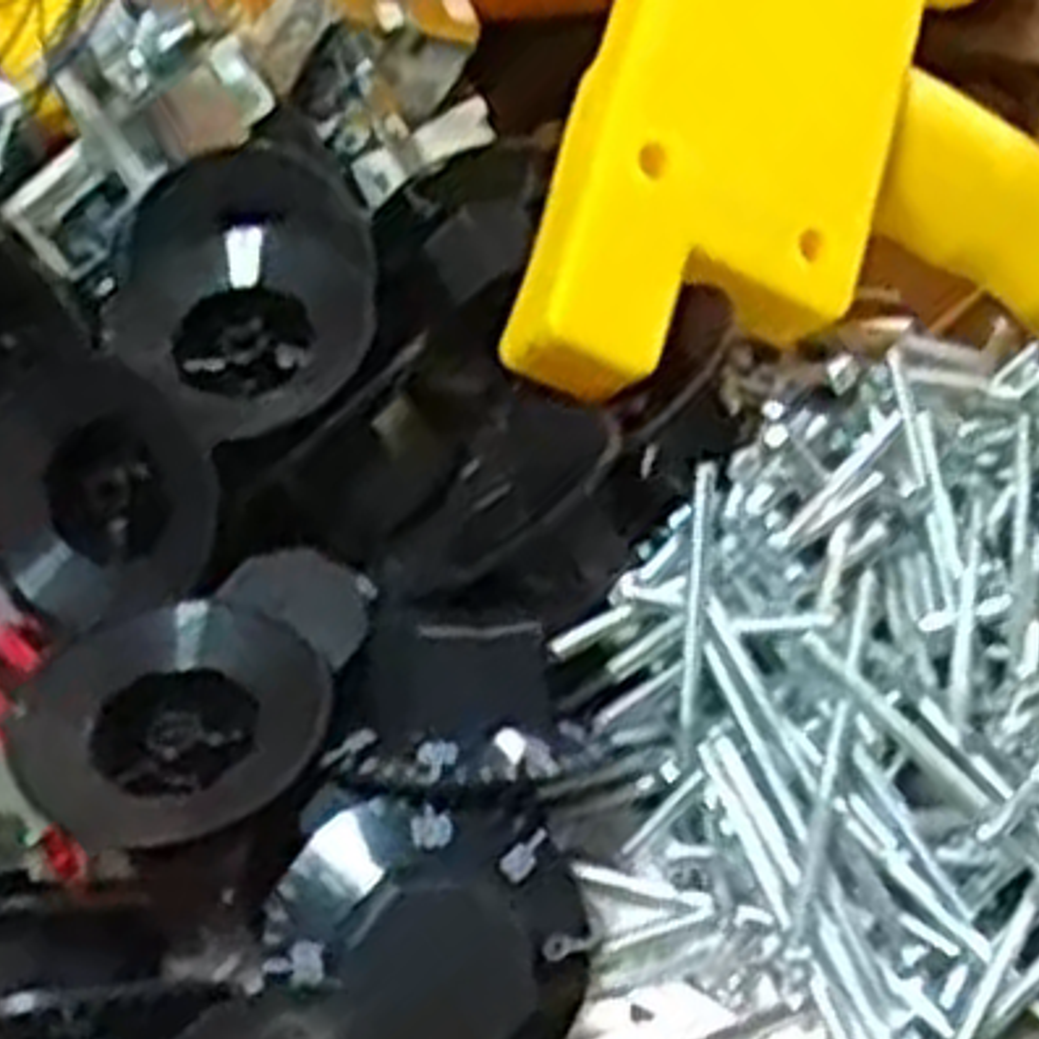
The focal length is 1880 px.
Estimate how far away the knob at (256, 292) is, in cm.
35.6
